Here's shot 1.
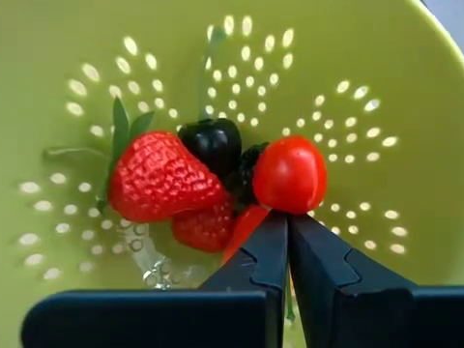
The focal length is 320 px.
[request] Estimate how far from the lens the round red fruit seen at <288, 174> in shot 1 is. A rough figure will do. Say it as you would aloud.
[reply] One hundred millimetres
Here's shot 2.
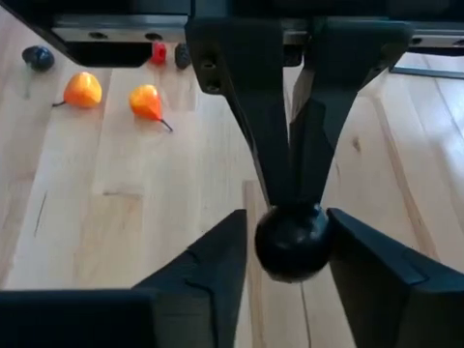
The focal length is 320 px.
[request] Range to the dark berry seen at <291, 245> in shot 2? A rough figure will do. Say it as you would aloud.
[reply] Ninety-three millimetres
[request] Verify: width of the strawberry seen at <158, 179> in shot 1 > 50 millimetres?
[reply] No
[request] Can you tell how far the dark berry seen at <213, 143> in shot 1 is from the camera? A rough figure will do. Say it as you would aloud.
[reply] One hundred seventeen millimetres
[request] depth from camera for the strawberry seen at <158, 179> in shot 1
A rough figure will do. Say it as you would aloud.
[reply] Ninety-nine millimetres
